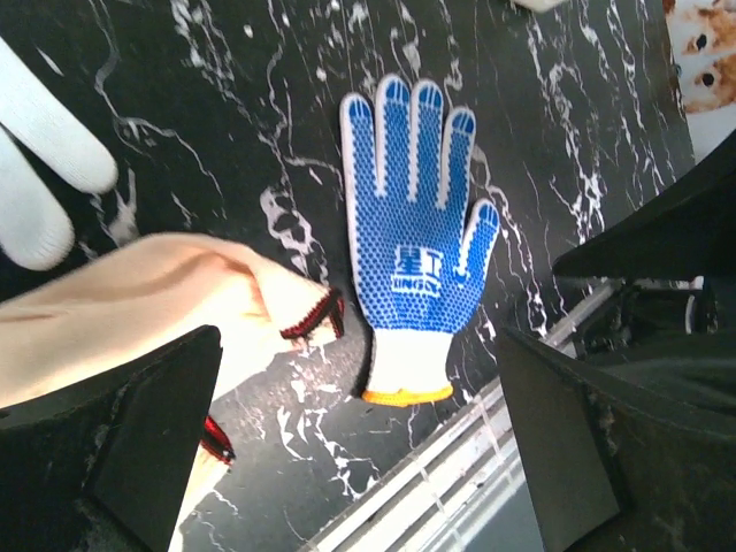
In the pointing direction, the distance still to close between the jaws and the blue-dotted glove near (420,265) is 5 in.
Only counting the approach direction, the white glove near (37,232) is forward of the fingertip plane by 2 in.
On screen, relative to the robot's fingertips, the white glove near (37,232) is higher.
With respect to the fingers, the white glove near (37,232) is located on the left.
